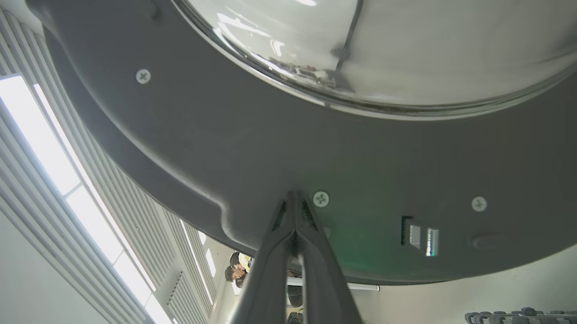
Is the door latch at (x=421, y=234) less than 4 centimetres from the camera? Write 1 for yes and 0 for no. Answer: 0
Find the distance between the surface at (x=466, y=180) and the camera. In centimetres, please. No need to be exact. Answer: 10 centimetres
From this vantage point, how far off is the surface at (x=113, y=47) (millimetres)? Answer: 109 millimetres
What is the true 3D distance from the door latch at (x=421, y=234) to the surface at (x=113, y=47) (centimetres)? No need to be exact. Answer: 18 centimetres
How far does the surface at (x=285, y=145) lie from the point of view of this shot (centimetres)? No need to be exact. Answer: 11 centimetres
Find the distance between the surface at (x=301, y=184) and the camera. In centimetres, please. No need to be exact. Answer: 10 centimetres
